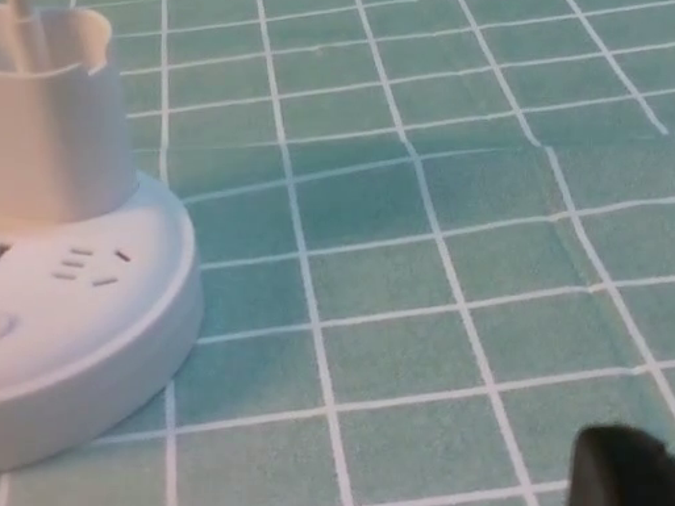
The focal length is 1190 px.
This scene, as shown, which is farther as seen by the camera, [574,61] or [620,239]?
[574,61]

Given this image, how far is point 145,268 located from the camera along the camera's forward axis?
14.34 inches

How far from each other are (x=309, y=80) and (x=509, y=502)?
0.240 m

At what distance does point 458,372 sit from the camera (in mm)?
363

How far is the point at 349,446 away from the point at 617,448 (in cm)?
23.1

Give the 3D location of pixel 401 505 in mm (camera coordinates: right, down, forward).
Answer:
(17, 67, 324)

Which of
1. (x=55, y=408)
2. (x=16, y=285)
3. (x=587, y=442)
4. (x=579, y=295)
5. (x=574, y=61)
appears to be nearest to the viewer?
(x=587, y=442)

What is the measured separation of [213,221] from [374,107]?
0.097 metres

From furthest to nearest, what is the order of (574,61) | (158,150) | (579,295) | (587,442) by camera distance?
(574,61), (158,150), (579,295), (587,442)

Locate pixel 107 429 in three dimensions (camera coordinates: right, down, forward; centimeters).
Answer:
(-6.8, 5.2, 35.1)

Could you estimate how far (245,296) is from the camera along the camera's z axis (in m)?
0.396

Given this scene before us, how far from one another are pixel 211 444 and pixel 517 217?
14.3 centimetres

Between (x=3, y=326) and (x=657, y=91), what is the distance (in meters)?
0.279

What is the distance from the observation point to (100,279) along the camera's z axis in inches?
14.18

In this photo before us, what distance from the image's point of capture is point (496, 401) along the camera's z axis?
35.2 cm

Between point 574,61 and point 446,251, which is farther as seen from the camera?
point 574,61

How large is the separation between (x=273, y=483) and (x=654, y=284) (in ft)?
0.467

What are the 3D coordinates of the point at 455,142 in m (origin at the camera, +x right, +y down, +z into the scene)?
(0.046, -0.043, 0.463)

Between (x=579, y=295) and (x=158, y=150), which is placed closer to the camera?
(x=579, y=295)

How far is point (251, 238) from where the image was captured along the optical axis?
0.422 metres

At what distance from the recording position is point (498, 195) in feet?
1.421

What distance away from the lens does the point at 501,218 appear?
1.384 ft

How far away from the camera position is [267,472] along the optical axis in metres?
0.336
